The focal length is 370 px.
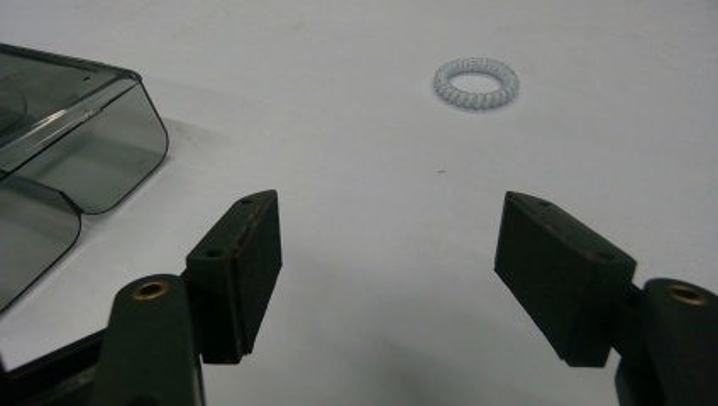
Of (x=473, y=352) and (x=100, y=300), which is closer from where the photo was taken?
(x=473, y=352)

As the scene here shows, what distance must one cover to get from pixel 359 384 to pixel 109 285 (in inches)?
4.44

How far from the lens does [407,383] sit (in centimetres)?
12.3

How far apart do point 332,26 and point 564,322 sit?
0.978 ft

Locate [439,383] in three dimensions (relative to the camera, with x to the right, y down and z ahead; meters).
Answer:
(0.027, 0.060, 0.122)

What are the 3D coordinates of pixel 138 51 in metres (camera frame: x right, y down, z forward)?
(-0.180, -0.123, 0.298)

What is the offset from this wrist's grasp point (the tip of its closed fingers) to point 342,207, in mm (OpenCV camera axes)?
(-16, -4, 63)

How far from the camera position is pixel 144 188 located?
19.1cm

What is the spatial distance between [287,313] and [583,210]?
0.453ft

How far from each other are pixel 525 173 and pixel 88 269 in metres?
0.21

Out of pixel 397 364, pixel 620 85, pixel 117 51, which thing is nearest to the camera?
pixel 397 364

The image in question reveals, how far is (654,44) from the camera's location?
262 mm

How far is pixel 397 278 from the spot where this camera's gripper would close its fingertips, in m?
0.04

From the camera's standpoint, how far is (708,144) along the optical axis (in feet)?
0.63

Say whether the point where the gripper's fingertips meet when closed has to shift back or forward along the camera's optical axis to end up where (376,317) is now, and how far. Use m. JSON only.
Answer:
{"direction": "forward", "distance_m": 0.026}

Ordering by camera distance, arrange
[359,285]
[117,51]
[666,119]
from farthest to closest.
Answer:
[117,51] → [666,119] → [359,285]

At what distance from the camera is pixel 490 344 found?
0.13 meters

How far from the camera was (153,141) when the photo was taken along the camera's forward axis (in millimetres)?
200

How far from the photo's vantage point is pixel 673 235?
0.510ft

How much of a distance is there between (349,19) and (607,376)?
0.30 m

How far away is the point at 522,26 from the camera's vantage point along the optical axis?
0.29 m

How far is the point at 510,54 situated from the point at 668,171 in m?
0.13

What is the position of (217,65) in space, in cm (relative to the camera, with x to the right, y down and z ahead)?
(-10.6, -10.3, 27.5)

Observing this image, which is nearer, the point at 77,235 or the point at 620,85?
the point at 77,235

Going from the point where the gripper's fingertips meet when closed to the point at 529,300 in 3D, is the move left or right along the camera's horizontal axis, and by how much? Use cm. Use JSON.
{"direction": "right", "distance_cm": 3.0}

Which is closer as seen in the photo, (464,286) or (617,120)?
(464,286)

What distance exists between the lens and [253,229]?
80 mm
